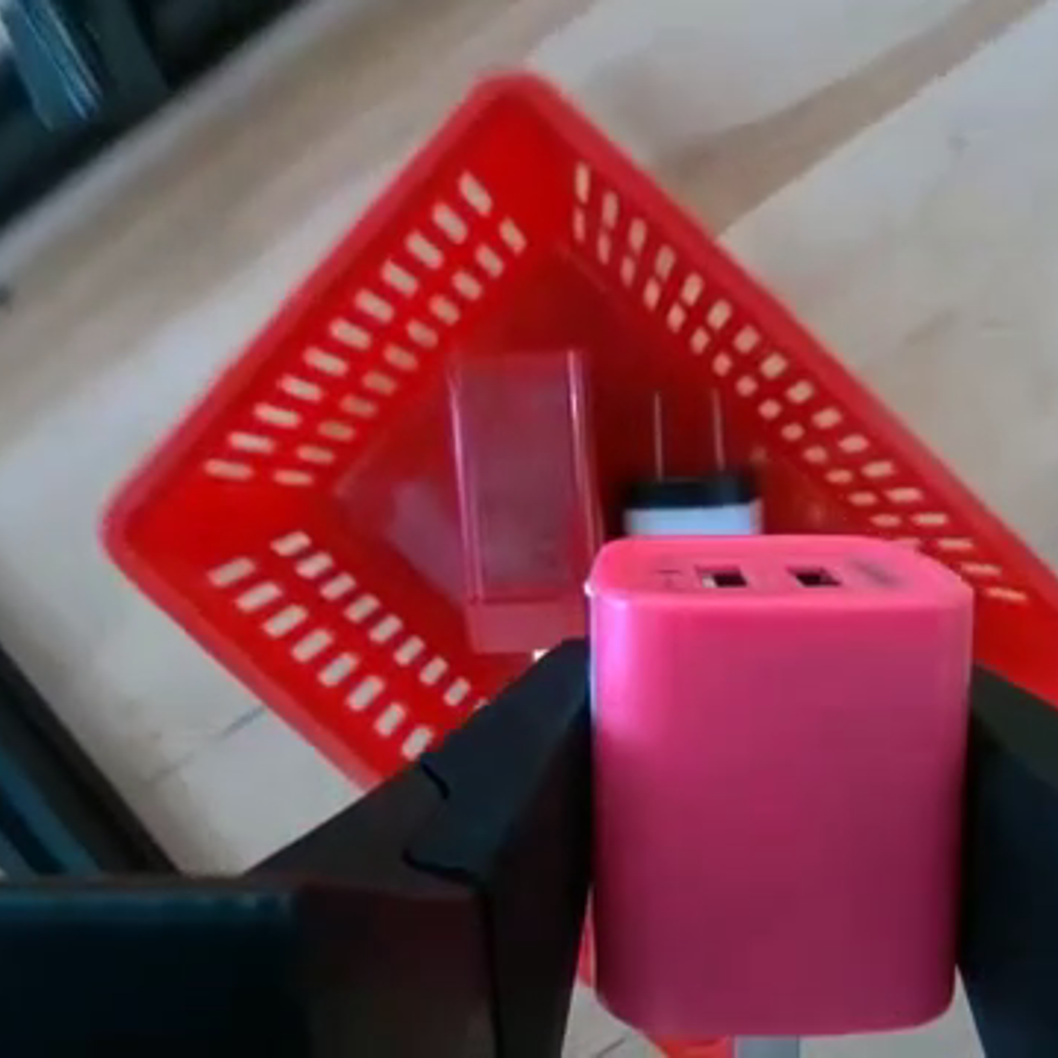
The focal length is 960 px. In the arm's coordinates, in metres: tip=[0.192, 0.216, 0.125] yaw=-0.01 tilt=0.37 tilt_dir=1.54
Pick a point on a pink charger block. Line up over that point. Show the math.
Pink charger block: at (777, 771)
Spot straight below the gripper: (749, 702)
Gap right in the image ≈ -0.001 m
Gap up in the image ≈ -0.001 m
Image right, in the arm's axes = (cos(yaw), sin(yaw)) = (cos(-0.01), sin(-0.01)) = (1.000, -0.010)
Image up, in the arm's axes = (-sin(yaw), cos(yaw)) = (0.010, 1.000)
Move = gap right * image right + gap up * image up = -0.001 * (1.000, -0.010) + (-0.001) * (0.010, 1.000) = (-0.001, -0.001) m
New position = tip + move = (0.192, 0.216) + (-0.001, -0.001) = (0.191, 0.215) m
Length of the move = sqrt((-0.001)^2 + (-0.001)^2) = 0.001 m
Lined up already (within 0.02 m)? 0.001 < 0.02, so yes
